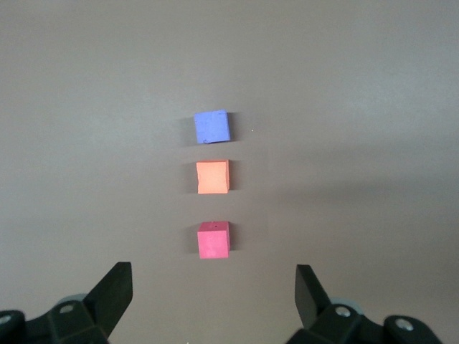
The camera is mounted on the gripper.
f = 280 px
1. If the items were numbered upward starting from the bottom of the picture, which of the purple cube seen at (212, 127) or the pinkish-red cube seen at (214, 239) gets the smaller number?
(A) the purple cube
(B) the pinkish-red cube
B
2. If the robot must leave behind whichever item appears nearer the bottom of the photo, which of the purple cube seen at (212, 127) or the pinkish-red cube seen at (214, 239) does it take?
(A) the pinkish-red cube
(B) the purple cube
B
